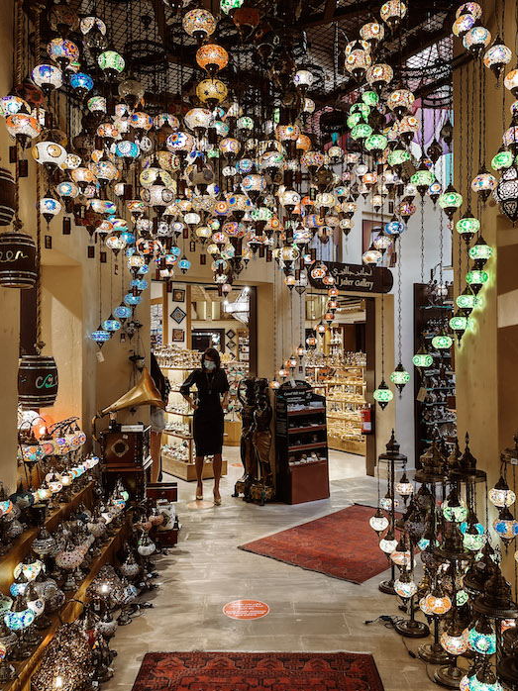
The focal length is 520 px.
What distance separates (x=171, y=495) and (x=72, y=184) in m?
3.94

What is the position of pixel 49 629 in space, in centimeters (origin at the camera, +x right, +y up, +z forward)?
(-128, -173, 320)

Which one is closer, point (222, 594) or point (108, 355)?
point (222, 594)

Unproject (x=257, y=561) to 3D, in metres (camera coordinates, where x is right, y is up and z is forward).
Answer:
(-0.02, -2.24, 5.41)

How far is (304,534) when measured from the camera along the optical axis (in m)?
6.33

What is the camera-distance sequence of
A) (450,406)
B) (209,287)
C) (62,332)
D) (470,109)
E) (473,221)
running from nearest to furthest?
(473,221), (470,109), (62,332), (450,406), (209,287)

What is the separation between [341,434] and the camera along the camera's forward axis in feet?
40.0

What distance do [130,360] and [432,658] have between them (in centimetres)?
496

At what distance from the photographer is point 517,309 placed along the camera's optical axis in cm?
415

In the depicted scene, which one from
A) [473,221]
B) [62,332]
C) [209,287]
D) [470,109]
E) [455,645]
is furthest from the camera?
[209,287]

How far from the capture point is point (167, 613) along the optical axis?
4275 mm

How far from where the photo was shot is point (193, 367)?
10.1m

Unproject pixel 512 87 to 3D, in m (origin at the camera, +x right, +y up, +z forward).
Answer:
(1.43, 1.46, 2.96)

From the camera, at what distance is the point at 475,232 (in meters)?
3.95

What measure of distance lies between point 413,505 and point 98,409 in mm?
4241

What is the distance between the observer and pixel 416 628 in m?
3.90

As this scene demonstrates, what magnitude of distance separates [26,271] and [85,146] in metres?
2.09

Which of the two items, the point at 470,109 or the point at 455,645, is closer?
the point at 455,645

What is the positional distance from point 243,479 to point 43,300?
4193 millimetres

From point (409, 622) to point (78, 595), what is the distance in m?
2.50

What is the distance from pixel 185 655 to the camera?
363 cm

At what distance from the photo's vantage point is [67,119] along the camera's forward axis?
18.7 feet

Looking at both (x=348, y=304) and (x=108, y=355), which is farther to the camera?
(x=348, y=304)
